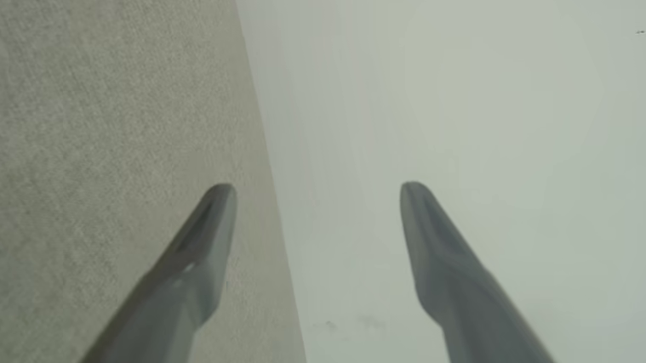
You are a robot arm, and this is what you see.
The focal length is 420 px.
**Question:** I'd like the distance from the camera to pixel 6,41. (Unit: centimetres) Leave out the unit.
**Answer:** 13.6

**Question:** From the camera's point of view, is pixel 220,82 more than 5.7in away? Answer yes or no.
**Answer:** Yes

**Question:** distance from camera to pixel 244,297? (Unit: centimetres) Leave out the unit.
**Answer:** 33.7

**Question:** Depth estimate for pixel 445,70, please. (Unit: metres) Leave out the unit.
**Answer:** 0.598

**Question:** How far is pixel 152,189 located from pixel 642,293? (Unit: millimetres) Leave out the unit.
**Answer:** 948

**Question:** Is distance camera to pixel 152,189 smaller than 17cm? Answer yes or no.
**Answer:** No

